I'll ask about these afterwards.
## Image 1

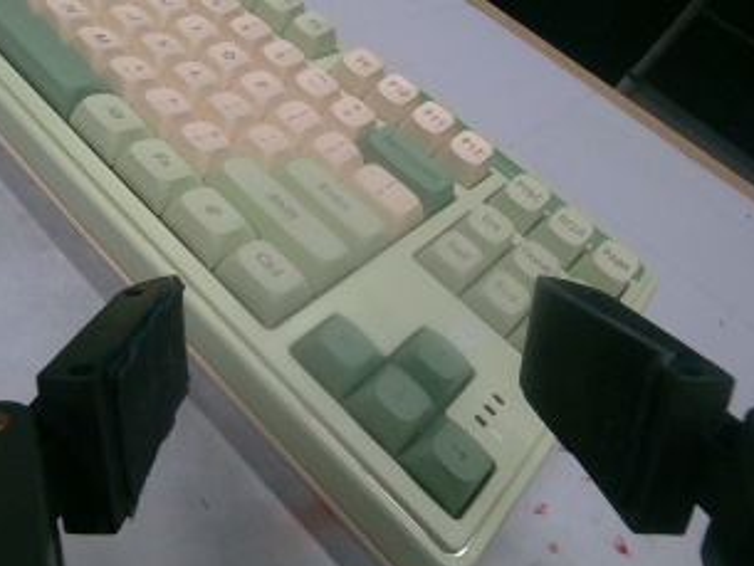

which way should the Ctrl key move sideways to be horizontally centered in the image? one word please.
right

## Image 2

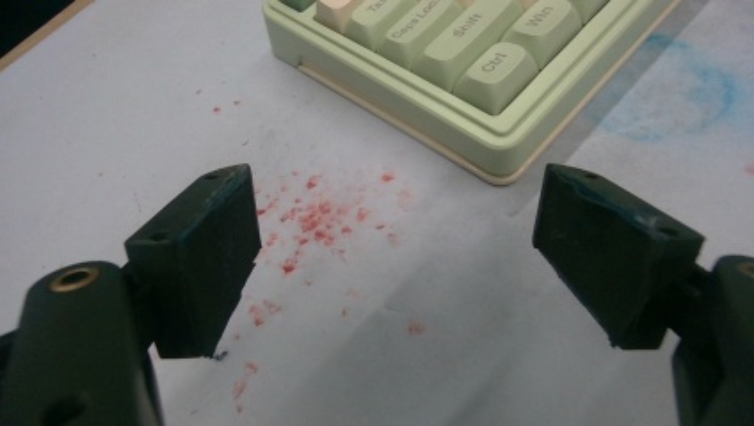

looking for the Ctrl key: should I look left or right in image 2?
right

